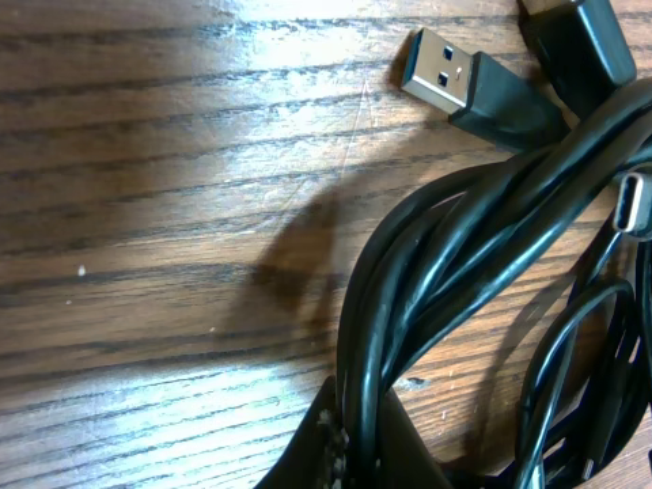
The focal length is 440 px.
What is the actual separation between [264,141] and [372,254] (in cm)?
2.9

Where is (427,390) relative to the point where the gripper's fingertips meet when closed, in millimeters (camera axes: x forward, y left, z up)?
(29, -21, -8)

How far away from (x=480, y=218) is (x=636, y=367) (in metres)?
0.10

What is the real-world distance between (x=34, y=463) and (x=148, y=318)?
0.04 metres

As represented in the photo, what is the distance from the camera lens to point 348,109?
8.6 centimetres

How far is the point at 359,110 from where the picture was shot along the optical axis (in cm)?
8.7

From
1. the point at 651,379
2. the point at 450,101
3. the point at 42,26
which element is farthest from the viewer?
the point at 651,379

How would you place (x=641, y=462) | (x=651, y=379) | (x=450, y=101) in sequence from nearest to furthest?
(x=450, y=101) < (x=651, y=379) < (x=641, y=462)

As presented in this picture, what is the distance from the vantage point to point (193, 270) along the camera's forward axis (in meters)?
0.09

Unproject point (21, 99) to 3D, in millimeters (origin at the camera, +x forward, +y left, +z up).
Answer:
(68, 44, 21)

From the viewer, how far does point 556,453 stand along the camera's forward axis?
0.461 ft

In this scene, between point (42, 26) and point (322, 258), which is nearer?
point (42, 26)

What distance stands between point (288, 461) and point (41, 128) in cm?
6.1

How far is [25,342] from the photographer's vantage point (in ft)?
0.27

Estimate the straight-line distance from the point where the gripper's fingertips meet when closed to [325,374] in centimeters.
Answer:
1.5

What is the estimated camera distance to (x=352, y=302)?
8.4 cm

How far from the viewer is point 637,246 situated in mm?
129

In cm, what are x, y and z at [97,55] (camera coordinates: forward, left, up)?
(6.9, 3.4, 2.9)

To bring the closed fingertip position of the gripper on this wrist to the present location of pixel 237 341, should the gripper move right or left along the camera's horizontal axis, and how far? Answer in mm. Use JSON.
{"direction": "left", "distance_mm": 27}

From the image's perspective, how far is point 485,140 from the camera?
0.10m

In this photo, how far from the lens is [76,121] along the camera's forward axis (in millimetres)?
72

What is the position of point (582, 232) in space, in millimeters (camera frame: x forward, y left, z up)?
(125, -76, 3)

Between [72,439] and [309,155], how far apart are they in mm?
72

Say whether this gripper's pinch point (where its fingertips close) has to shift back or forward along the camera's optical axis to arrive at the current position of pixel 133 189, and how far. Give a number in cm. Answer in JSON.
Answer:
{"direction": "back", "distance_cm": 1.7}

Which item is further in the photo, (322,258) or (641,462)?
(641,462)

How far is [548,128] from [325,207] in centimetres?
5.6

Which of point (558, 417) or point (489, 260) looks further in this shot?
point (558, 417)
